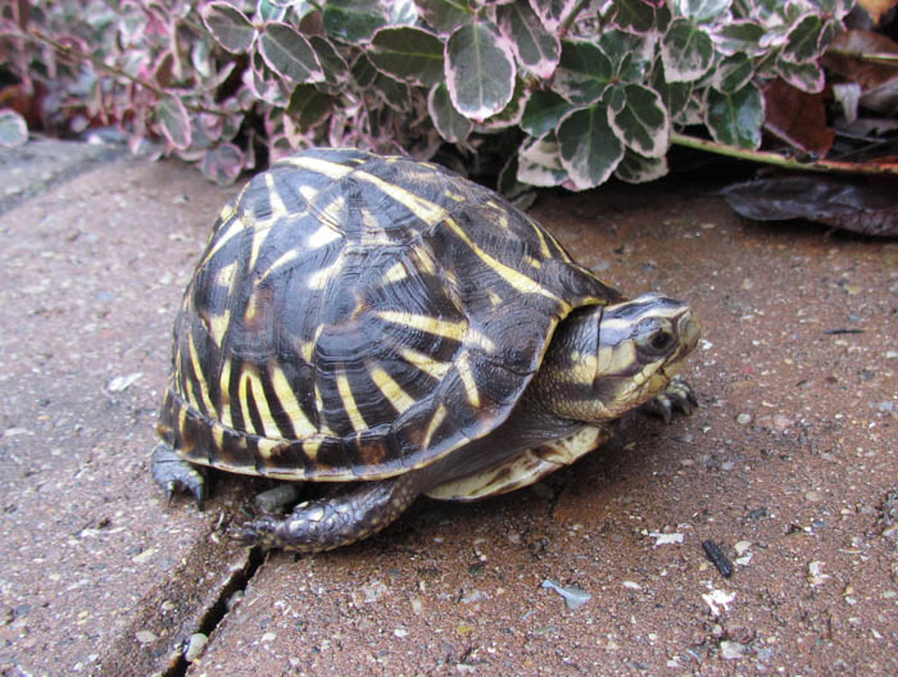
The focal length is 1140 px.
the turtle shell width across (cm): 9.1
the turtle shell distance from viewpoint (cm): 30.6
